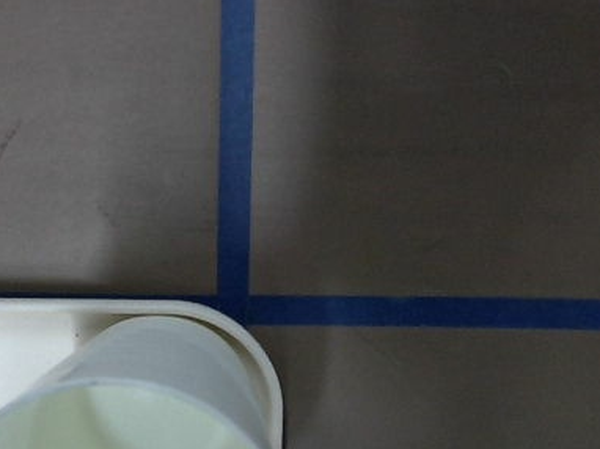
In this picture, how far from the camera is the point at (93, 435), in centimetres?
22.9 cm
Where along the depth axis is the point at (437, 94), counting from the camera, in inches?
8.7 in
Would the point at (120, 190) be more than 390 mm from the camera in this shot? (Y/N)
N
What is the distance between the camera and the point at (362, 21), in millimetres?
216 mm
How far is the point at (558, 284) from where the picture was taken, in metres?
0.232 m
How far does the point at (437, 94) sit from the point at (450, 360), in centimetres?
8.3 cm
